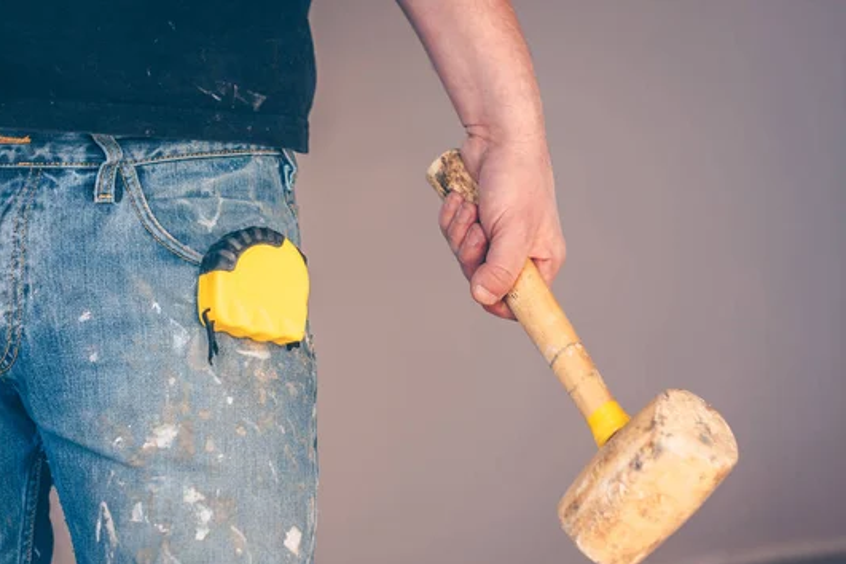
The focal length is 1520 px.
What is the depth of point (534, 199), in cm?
106.6
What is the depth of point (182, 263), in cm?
95.4
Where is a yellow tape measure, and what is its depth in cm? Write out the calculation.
Pixel: (254, 289)
Edge pixels: (242, 230), (265, 341)
Apparent size = √((265 − 242)² + (341 − 230)²) = 113 px
Real size ≈ 7.1 cm
Distance = focal length × real size / apparent size = 1520 × 7.1 / 113 = 95.5 cm
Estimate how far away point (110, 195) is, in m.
0.95
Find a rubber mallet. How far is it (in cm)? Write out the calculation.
Pixel: (631, 450)
Edge pixels: (446, 153), (676, 529)
Apparent size = √((676 − 446)² + (529 − 153)²) = 441 px
Real size ≈ 28.4 cm
Distance = focal length × real size / apparent size = 1520 × 28.4 / 441 = 97.9 cm
